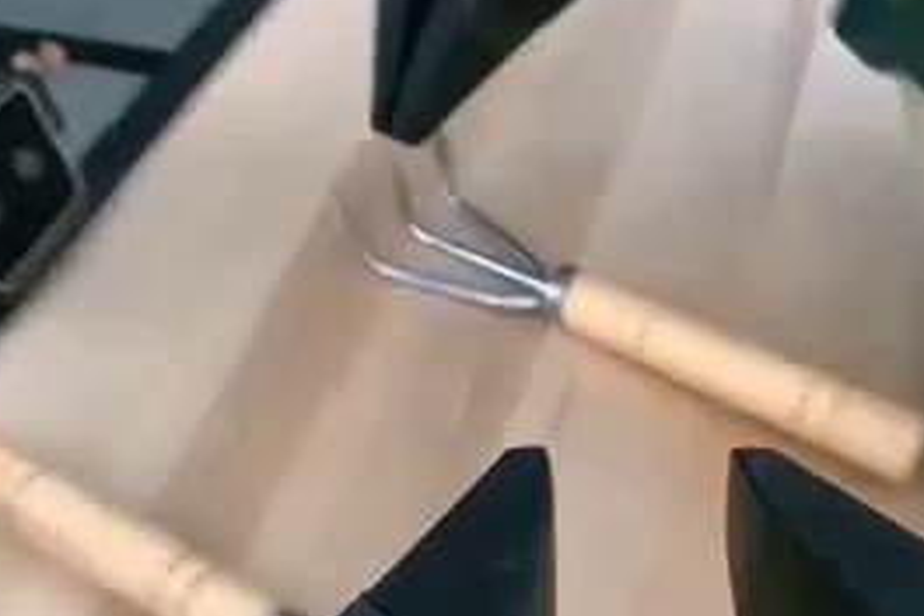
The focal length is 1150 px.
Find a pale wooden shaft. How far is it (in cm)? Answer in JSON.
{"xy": [866, 428], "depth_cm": 26.4}
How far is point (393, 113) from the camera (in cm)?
30.3
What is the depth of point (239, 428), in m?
0.28
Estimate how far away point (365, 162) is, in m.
0.34
